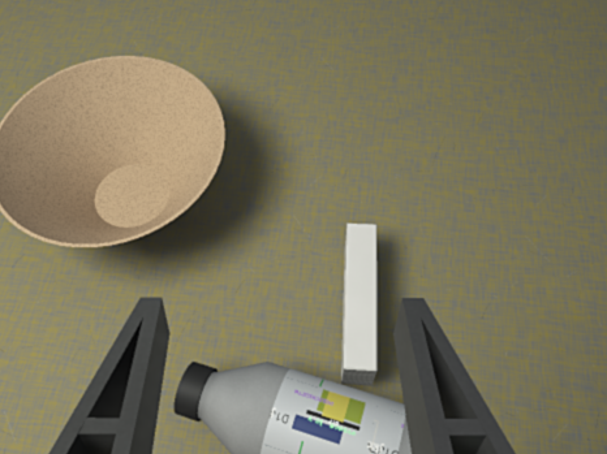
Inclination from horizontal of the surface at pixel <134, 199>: 0°
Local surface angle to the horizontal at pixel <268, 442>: 38°
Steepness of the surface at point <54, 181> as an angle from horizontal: 51°
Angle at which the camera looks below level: 60°
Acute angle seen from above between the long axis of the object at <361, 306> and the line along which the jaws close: 86°
